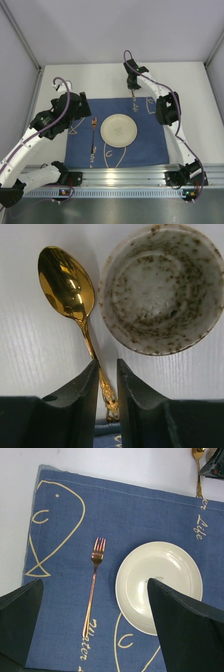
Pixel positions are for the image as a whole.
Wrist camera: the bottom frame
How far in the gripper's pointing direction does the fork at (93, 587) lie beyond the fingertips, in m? 0.124
